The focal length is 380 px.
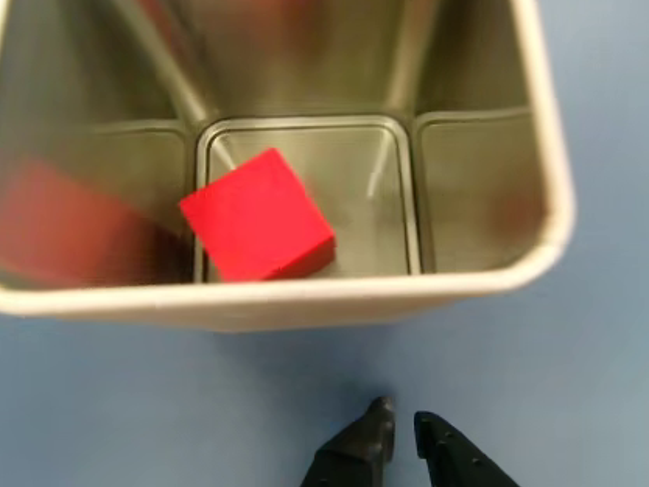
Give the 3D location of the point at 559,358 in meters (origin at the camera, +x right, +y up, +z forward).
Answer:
(0.091, -0.045, 0.140)

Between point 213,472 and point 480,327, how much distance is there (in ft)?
0.37

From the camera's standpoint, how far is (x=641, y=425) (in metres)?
0.14

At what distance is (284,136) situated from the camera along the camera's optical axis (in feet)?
0.55

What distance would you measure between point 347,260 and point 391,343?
37 mm

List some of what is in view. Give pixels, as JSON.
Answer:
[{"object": "cube", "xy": [257, 218]}]

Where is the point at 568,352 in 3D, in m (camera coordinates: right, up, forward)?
(0.095, -0.042, 0.141)

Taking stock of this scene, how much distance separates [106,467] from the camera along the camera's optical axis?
0.14 metres

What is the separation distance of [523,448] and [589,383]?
0.117 ft

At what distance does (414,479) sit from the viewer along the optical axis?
0.14 metres

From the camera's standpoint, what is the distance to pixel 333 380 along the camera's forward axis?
0.467 feet

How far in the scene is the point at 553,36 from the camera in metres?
0.17

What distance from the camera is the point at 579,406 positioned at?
0.14 m

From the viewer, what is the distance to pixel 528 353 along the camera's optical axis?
5.55 inches

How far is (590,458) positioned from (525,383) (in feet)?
0.12
